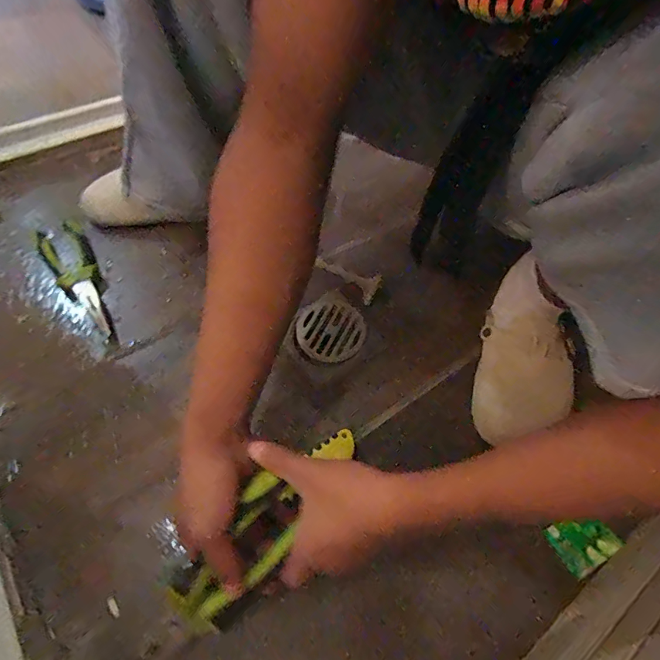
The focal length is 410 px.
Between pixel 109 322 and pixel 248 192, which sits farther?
pixel 109 322

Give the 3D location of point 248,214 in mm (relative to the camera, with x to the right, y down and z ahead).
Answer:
(-60, -84, 301)

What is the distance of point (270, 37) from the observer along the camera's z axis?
0.241m

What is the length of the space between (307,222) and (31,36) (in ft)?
3.541

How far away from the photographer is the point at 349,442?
0.418 m

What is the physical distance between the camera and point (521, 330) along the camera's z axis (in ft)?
1.473

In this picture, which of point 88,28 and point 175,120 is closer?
point 175,120

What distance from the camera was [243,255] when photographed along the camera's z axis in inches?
12.25

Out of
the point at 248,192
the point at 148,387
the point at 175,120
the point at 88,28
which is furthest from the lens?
the point at 88,28

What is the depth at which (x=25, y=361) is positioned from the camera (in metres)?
0.471

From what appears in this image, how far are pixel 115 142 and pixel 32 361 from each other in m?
0.405

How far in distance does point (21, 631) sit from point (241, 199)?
1.269 ft

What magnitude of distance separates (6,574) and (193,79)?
0.444m

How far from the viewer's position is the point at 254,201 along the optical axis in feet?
0.980

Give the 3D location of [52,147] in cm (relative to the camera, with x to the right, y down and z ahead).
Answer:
(-43.6, -28.7, 64.7)

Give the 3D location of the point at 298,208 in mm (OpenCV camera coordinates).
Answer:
(-24, -91, 310)

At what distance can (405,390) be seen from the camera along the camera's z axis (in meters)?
0.477

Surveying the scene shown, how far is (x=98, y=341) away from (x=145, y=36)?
1.045ft

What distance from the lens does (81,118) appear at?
2.153 ft

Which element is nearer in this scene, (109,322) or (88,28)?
(109,322)

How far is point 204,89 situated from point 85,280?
289 millimetres

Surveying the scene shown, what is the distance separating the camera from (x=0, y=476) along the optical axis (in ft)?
1.293

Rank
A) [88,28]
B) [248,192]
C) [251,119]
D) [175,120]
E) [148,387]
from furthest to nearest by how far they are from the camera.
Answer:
[88,28] > [148,387] > [175,120] > [248,192] > [251,119]
